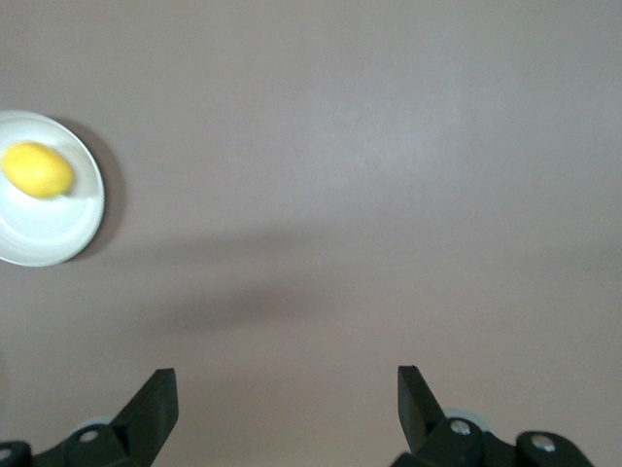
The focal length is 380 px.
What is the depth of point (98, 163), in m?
0.51
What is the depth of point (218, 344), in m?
0.54
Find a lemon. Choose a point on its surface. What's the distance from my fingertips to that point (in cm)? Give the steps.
Where the fingertips would meet: at (288, 372), depth ≈ 16.4 cm
Lemon: at (38, 168), depth ≈ 44.9 cm
Ahead = object depth − fingertip depth = 44.9 − 16.4 = 28.5 cm
Right of the fingertips ≈ -32.1 cm
Down from the fingertips ≈ -14.0 cm
Total distance = √(ahead² + right² + down²) = √(28.5² + (-32.1)² + (-14.0)²) = 45.2 cm
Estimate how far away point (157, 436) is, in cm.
13.0
